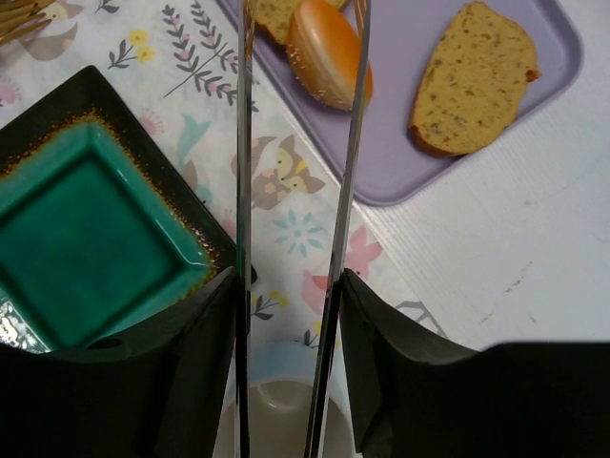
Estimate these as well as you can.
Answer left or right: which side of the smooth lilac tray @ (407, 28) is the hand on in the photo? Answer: left
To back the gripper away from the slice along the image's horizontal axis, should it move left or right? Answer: left
